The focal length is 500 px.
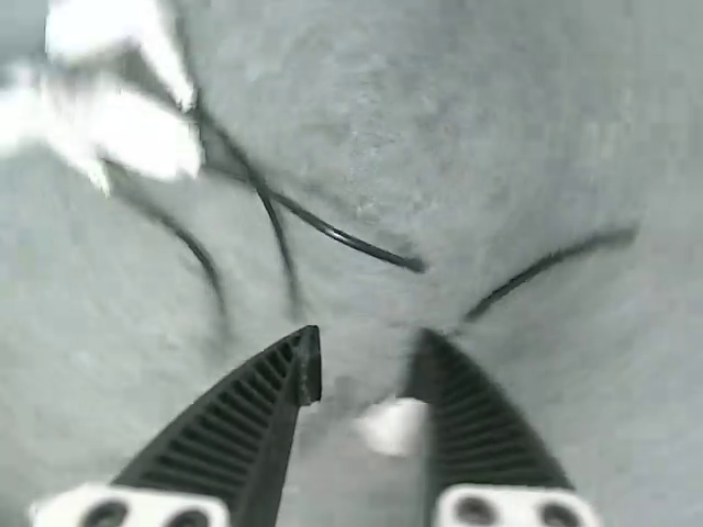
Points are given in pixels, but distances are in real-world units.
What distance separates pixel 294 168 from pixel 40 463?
0.755 ft

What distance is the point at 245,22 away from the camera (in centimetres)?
23.8

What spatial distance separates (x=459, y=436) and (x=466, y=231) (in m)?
0.168

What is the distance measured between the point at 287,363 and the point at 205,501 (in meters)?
0.042

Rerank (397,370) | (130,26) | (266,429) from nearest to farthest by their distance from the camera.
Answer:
(266,429)
(130,26)
(397,370)

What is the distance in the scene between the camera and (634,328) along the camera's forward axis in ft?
0.831

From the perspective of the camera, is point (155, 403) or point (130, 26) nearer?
point (130, 26)

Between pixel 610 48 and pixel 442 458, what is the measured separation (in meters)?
0.220

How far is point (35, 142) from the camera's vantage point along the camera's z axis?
10.05 inches

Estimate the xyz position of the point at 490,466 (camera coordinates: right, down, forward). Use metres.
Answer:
(0.025, 0.035, 0.085)

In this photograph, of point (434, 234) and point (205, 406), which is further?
point (434, 234)

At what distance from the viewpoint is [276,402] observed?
103 mm

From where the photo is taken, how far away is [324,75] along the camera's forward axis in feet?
0.787

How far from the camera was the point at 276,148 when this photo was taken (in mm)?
248

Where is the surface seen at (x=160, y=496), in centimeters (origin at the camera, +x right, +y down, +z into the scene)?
(-2.7, 3.5, 7.4)

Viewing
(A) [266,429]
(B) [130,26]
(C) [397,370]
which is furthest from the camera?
(C) [397,370]

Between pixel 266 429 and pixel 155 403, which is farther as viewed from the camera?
pixel 155 403

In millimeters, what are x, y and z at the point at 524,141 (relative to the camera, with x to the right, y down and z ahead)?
(86, -57, 240)

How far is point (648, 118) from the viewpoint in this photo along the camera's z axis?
0.769ft

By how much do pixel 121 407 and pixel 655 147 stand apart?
30.6cm

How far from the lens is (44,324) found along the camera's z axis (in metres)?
0.274

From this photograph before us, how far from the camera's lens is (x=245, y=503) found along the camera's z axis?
0.079 m

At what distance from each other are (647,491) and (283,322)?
216mm
